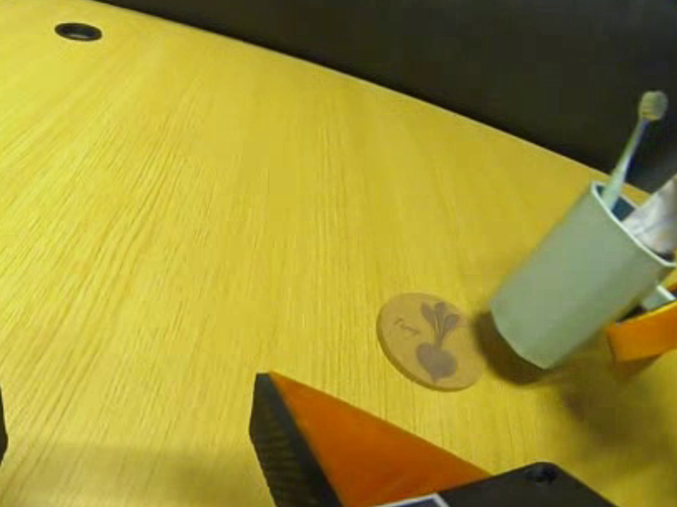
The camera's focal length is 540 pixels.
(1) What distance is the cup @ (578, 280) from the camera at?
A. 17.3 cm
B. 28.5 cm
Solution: B
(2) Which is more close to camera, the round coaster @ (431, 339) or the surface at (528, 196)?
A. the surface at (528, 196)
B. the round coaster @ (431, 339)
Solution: B
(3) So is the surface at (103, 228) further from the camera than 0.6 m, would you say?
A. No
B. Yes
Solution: A
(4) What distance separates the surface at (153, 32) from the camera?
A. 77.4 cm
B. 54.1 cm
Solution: B
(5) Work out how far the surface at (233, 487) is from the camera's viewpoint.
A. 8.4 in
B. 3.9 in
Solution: A
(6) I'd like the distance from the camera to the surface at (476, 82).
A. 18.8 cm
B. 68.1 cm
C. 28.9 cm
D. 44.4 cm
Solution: B
